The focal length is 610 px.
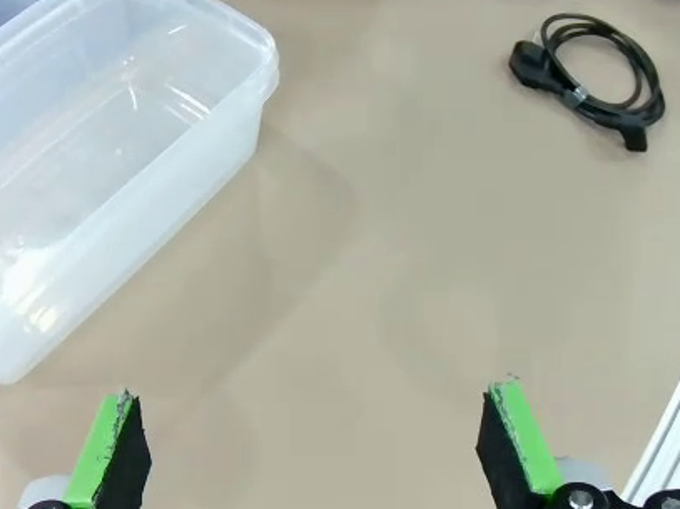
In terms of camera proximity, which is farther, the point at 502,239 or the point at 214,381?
the point at 502,239

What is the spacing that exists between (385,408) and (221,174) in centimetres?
21.5

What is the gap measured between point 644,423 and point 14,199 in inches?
21.59

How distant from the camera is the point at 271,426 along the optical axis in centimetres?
40.3

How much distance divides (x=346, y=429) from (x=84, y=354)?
19.7 centimetres

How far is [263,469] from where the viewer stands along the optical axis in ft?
1.272

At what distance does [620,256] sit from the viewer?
49.5 cm

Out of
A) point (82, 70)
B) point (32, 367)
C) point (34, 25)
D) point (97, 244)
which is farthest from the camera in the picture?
point (82, 70)

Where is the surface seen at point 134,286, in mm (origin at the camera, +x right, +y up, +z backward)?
(-156, -24, -441)

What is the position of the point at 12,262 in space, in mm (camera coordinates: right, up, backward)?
(-261, -7, -434)

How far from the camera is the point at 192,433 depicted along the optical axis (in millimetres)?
394

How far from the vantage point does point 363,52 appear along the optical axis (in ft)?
1.896

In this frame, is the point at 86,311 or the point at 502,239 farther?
the point at 502,239

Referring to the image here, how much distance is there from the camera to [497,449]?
0.411 feet

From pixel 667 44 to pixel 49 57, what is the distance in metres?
0.695

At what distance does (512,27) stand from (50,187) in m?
0.502

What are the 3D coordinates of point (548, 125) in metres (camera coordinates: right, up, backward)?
(0.204, 0.124, -0.557)

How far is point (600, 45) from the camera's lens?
2.058 ft

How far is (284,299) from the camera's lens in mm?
448

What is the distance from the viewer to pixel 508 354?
0.443m

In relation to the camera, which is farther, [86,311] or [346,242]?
[346,242]

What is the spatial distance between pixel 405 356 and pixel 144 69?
351mm

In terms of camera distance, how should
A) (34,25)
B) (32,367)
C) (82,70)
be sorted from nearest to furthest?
(32,367), (34,25), (82,70)
